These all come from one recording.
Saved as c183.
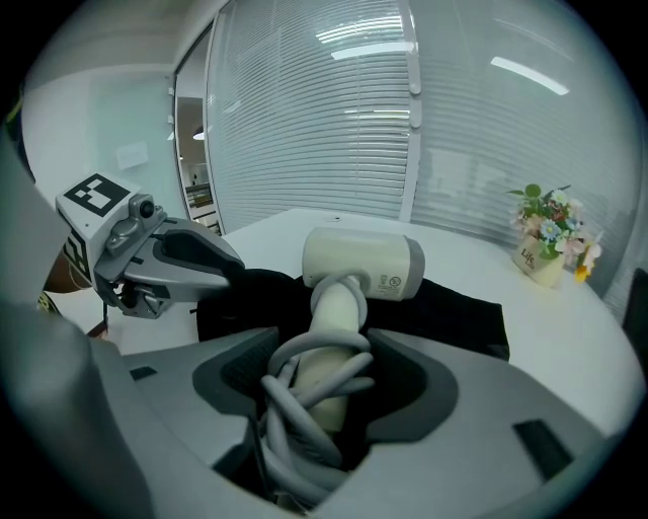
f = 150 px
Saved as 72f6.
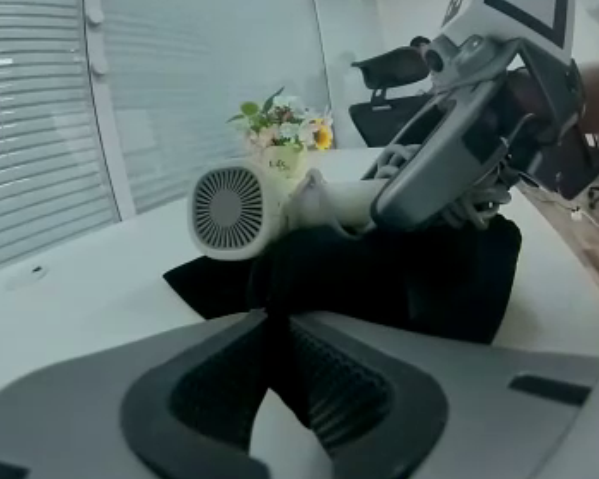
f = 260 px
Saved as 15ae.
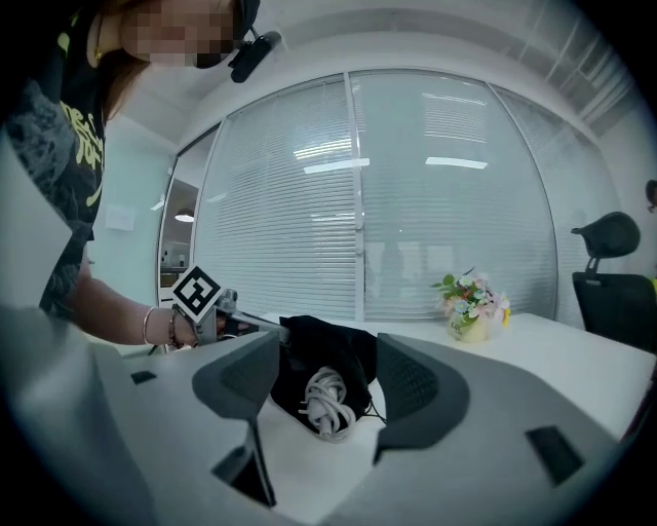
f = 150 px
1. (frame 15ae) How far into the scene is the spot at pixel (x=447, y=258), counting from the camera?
Approximately 0.522 meters.
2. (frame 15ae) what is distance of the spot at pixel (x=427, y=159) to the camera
Approximately 0.558 meters.
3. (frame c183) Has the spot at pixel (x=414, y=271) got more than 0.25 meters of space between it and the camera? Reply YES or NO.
NO.
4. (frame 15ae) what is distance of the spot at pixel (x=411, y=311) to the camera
Approximately 0.548 meters.
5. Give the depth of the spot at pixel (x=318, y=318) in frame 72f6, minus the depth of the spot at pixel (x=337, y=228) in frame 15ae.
-0.536 meters.
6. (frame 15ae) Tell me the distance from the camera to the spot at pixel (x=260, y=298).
Approximately 0.714 meters.
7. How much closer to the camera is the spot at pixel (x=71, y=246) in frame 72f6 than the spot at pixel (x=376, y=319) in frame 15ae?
0.261 meters.
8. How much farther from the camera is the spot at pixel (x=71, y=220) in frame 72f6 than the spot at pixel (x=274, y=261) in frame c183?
0.085 meters.
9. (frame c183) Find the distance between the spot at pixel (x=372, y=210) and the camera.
Approximately 0.475 meters.
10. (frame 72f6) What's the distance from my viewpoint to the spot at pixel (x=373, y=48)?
Approximately 2.031 meters.
